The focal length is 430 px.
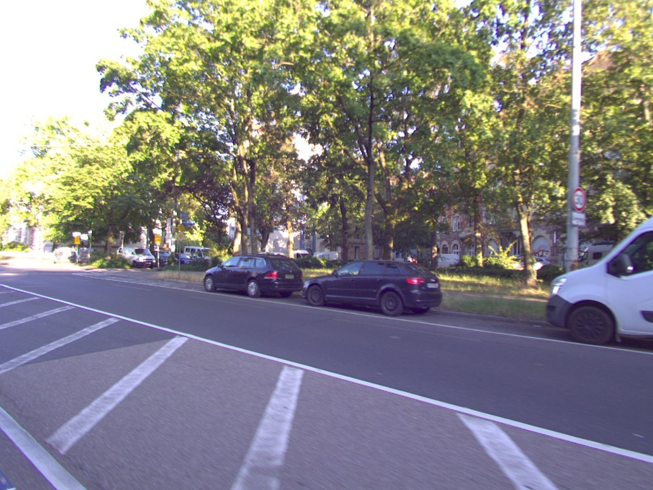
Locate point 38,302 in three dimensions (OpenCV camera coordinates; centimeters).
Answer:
(-712, 138, 1043)

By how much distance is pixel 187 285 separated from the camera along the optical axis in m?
19.0

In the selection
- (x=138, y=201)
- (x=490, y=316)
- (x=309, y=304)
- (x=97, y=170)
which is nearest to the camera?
(x=490, y=316)

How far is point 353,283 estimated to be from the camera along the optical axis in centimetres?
1172

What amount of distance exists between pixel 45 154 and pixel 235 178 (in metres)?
42.1

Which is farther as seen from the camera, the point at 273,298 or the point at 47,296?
the point at 273,298

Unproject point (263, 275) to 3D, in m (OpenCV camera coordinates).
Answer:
(-2.10, 0.99, 14.33)

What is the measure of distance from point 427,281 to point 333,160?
16.1m

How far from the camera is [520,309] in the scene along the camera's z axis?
36.5 ft

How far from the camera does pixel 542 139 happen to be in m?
12.9

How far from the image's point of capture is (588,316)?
796 cm

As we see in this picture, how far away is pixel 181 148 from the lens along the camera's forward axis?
776 inches

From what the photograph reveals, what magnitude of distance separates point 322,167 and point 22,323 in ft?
64.4

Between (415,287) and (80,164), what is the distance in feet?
124

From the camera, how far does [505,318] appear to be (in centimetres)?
1097

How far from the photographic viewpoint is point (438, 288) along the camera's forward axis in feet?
37.1

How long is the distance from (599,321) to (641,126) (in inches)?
299

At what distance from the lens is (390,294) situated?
11.1 m

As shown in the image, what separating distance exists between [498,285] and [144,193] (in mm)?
32227

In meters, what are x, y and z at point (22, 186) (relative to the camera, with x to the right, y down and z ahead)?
(-35.17, -6.59, 48.46)

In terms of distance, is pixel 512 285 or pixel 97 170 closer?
pixel 512 285

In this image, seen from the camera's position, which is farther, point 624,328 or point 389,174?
point 389,174

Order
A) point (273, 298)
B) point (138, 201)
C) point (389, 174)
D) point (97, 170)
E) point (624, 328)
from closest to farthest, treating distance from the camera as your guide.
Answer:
point (624, 328) → point (273, 298) → point (389, 174) → point (97, 170) → point (138, 201)
